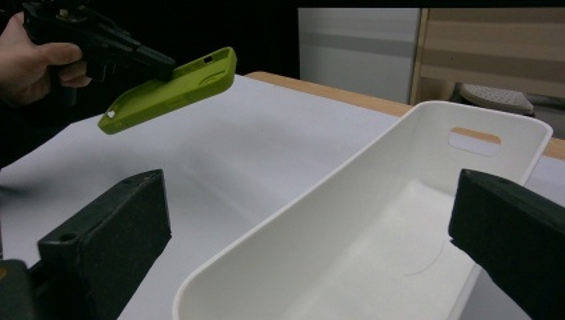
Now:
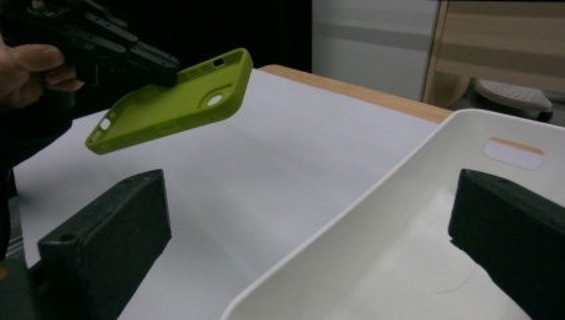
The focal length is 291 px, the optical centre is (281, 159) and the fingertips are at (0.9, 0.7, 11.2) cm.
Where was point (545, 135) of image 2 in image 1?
[502, 123]
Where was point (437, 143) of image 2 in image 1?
[401, 132]
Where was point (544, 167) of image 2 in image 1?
[501, 154]
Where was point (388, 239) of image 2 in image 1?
[359, 226]
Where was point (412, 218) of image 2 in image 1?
[383, 206]
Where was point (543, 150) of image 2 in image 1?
[500, 137]
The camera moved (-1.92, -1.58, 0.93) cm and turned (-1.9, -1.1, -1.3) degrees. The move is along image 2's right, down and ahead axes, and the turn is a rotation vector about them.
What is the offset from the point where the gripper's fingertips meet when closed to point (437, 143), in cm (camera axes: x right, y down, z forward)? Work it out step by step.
Same point in image 1: (401, 132)
Lens distortion: small
Without the rotation = (401, 132) rotated by (1.9, 1.1, 1.3) degrees = (409, 125)
Parallax in x = 409 - 437 = -28 px
Pixels from centre = 409 - 281 = 128 px
Depth = (focal length · move right - pixels from centre · move ahead) / parallax = (291 · (-1.92) - 128 · 0.93) / (-28) = (-558.72 - 119.04) / (-28) = -677.76 / (-28) = 24.2 cm
Right of the camera = (x - centre x) · depth / focal length = (437 - 281) · 24.2 / 291 = 13.0 cm
Down from the camera = (y - centre y) · depth / focal length = (143 - 159) · 24.2 / 291 = -1.3 cm
Offset = (right, down, depth) - fingertips = (13.0, -1.3, 24.2) - (0.9, 0.7, 11.2) = (12.1, -2.0, 13.0) cm
Would closing now pinch that exact spot? no
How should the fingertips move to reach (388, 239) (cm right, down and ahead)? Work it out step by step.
Same point in image 1: (359, 226)
Lens distortion: small
Without the rotation = (359, 226) rotated by (1.9, 1.1, 1.3) degrees = (363, 218)
Parallax in x = 363 - 388 = -25 px
Pixels from centre = 363 - 281 = 82 px
Depth = (focal length · move right - pixels from centre · move ahead) / parallax = (291 · (-1.92) - 82 · 0.93) / (-25) = (-558.72 - 76.26) / (-25) = -634.98 / (-25) = 25.4 cm
Right of the camera = (x - centre x) · depth / focal length = (388 - 281) · 25.4 / 291 = 9.3 cm
Down from the camera = (y - centre y) · depth / focal length = (239 - 159) · 25.4 / 291 = 7.0 cm
Offset = (right, down, depth) - fingertips = (9.3, 7.0, 25.4) - (0.9, 0.7, 11.2) = (8.4, 6.3, 14.2) cm
Would closing now pinch that exact spot? no
